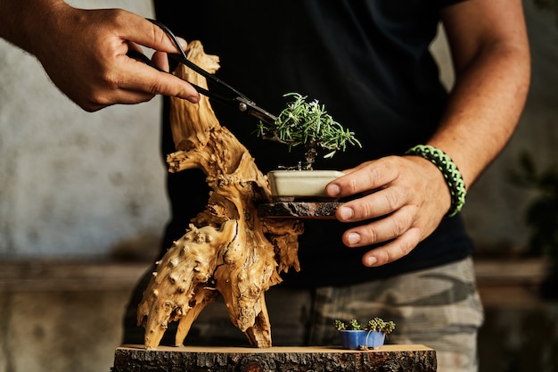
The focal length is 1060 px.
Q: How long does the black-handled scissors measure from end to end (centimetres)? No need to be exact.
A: 18 centimeters
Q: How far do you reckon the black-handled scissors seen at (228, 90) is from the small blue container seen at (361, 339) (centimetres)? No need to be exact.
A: 32 centimeters
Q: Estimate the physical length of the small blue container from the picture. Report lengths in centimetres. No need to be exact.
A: 5 centimeters
